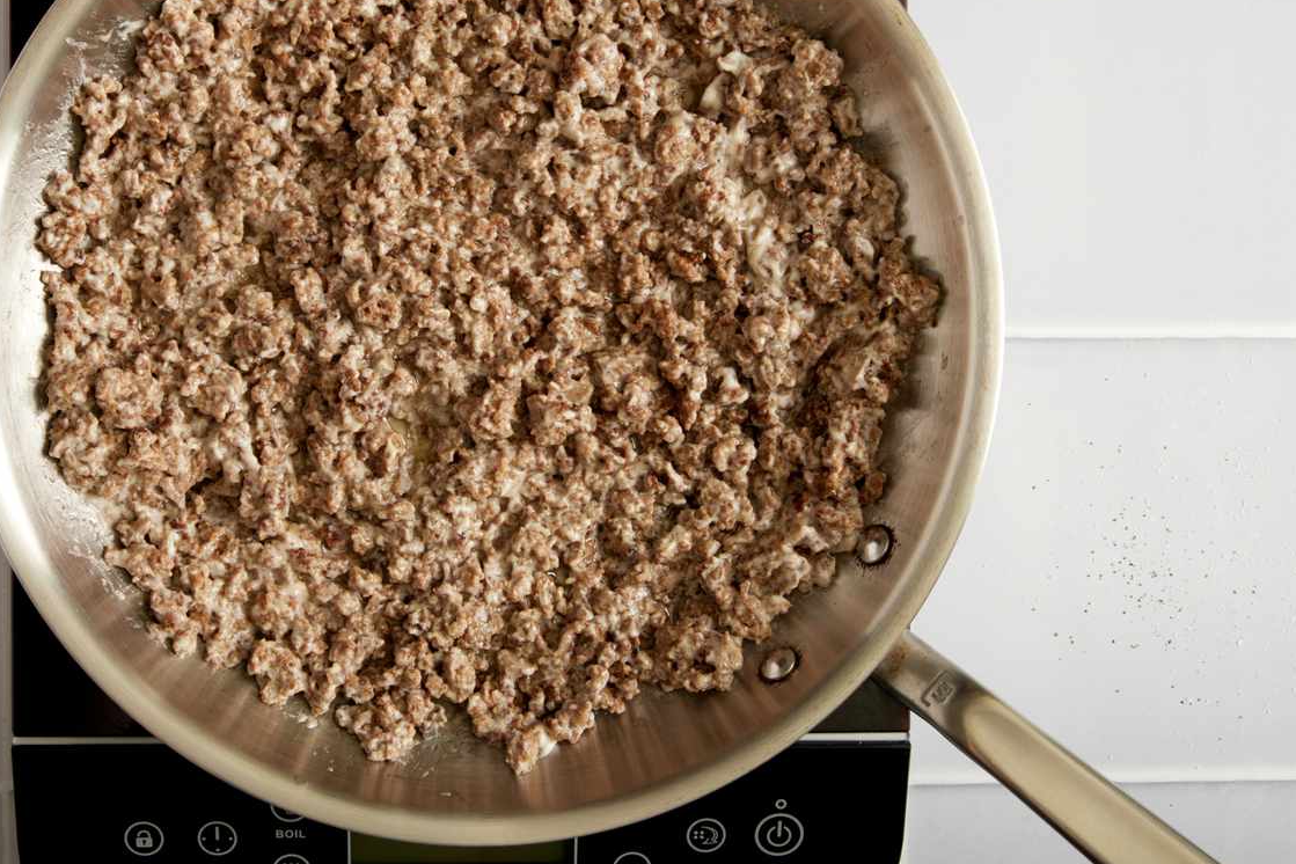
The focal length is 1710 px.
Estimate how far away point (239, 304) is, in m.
0.524
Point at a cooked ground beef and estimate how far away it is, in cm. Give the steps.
Position in the image: (475, 320)
Edges: (51, 354), (927, 278)
Size in the image = √((927 − 51)² + (354 − 278)²) = 879 px
Actual size ≈ 26.8 cm
Depth = focal length × actual size ÷ size in the image = 1710 × 26.8 ÷ 879 = 52.1 cm
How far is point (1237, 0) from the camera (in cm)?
58.6
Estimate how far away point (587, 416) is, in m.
0.520
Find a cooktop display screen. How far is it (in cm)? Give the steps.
Position in the image: (458, 855)
Edges: (350, 855), (572, 856)
Size in the image = √((572 − 350)² + (856 − 855)²) = 222 px
Actual size ≈ 7.2 cm
Depth = focal length × actual size ÷ size in the image = 1710 × 7.2 ÷ 222 = 55.5 cm
